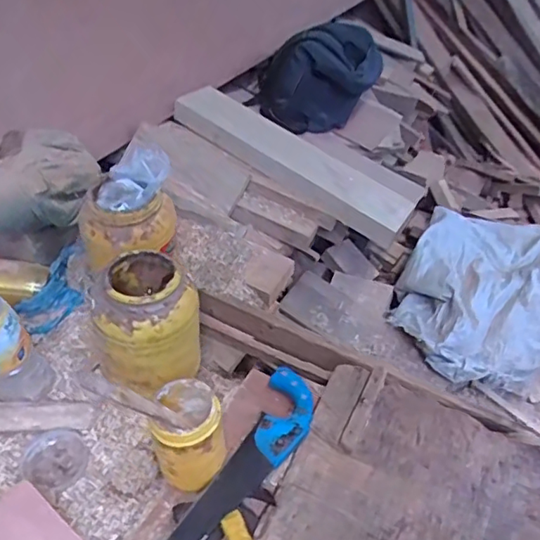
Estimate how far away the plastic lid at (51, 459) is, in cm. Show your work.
Opposite edges: (22, 459), (88, 459)
True span: about 9.5 cm
Span in pixels = 88 - 22 = 66 px
Focal length: about 550 px
Depth = focal length * true span / span in pixels = 550 * 9.5 / 66 = 79.2 cm
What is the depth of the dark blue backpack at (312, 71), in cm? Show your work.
Opposite edges: (260, 77), (378, 77)
True span: about 28.5 cm
Span in pixels = 378 - 260 = 118 px
Depth = focal length * true span / span in pixels = 550 * 28.5 / 118 = 132.8 cm
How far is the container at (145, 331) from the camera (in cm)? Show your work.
Opposite edges: (146, 250), (147, 397)
True span: about 22.0 cm
Span in pixels = sqrt((147 - 146)^2 + (397 - 250)^2) = 147 px
Depth = focal length * true span / span in pixels = 550 * 22.0 / 147 = 82.3 cm
